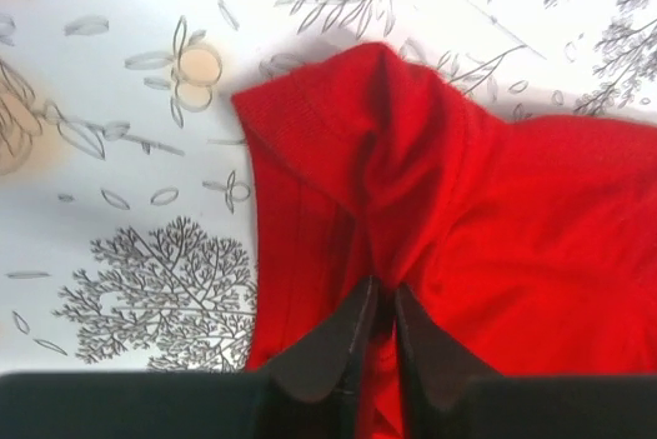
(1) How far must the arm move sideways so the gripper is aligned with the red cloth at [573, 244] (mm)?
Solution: Right: 76 mm
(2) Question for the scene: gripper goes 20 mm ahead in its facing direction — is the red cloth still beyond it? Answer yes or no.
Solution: Yes
